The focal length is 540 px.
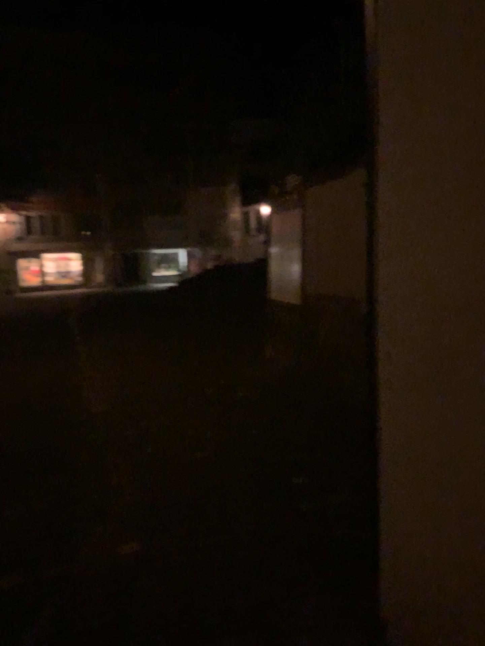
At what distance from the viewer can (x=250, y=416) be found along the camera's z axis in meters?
4.76

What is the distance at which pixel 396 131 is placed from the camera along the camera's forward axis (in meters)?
1.50

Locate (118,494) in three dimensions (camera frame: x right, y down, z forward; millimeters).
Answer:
(-750, 1094, 3330)

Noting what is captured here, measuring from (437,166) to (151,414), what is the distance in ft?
13.0

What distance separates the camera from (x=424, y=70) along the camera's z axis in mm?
1357

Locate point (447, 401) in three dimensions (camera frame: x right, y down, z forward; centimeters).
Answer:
(52, 22, 138)

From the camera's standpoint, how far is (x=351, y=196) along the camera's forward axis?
14.7 feet

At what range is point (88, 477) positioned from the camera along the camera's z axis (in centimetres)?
360

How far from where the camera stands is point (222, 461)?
3770 mm

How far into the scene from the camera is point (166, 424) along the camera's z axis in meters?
4.61

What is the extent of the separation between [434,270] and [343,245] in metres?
3.43

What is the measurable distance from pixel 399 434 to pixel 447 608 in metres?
0.46

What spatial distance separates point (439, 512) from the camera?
1434 millimetres

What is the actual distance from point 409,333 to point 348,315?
123 inches

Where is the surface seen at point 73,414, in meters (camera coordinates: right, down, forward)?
(-1.52, 0.89, 4.93)

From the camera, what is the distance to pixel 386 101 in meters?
1.54
